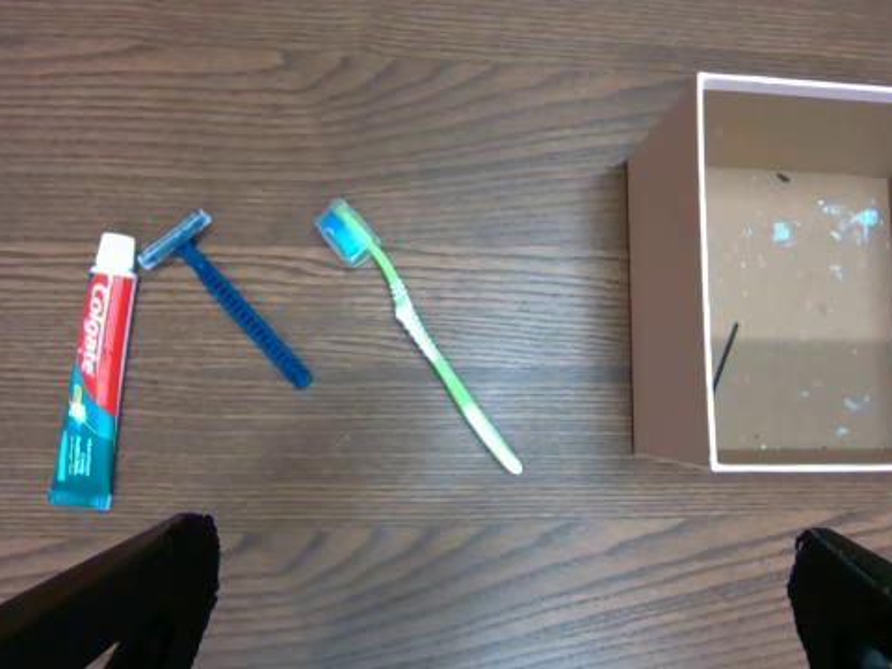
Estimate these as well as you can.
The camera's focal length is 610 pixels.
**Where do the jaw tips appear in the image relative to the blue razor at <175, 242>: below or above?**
Below

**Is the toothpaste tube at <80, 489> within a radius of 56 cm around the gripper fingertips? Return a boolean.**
True

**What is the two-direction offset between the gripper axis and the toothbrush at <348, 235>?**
8.7 cm left and 2.8 cm down

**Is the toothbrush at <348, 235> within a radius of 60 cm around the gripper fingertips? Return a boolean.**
True

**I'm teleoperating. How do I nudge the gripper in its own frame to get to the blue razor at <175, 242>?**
17.8 cm left, 2.6 cm down and 24.6 cm forward

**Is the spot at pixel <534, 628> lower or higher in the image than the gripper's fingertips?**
Lower

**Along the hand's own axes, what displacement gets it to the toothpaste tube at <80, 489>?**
21.9 cm left, 13.7 cm down and 17.3 cm forward

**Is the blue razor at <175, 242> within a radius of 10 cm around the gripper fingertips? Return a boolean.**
False

